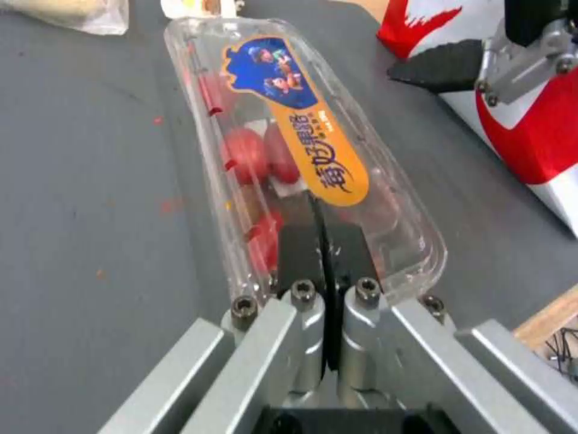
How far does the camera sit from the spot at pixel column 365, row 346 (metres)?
Close to 0.091 metres.
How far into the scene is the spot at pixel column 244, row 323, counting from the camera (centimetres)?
9.2 centimetres, roughly.
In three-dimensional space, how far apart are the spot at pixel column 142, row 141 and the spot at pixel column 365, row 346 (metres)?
I get 0.172 metres.
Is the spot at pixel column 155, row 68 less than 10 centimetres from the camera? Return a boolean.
False
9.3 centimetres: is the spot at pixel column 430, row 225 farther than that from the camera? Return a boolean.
True
